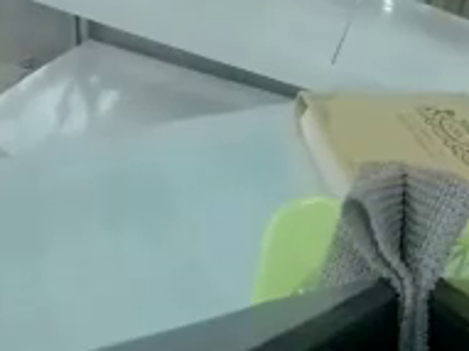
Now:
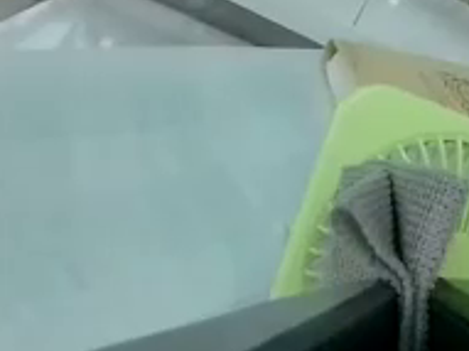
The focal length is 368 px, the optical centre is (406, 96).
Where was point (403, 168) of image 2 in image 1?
moved
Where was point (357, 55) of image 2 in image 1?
[328, 108]
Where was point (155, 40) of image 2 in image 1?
[149, 95]
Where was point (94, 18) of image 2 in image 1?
[87, 80]
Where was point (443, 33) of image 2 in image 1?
[428, 52]
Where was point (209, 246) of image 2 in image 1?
hidden
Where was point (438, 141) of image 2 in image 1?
hidden
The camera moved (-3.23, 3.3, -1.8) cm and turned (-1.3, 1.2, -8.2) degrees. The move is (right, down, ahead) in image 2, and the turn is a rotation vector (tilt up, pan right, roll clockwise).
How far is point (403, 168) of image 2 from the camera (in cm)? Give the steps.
Same point in image 1: it moved, so can't triangulate
Depth: about 10.6 cm
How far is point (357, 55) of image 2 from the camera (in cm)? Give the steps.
Same point in image 1: (328, 108)
Lens distortion: small
Without the rotation = (328, 108) rotated by (1.3, -1.2, 8.2) degrees = (320, 88)
Disparity in x = 320 - 357 = -37 px
Pixels from centre = 320 - 406 = -86 px
Depth = (focal length * move right - pixels from centre * move ahead) / disparity = (368 * (-3.23) - (-86) * (-1.8)) / (-37) = (-1188.64 - 154.8) / (-37) = -1343.44 / (-37) = 36.3 cm
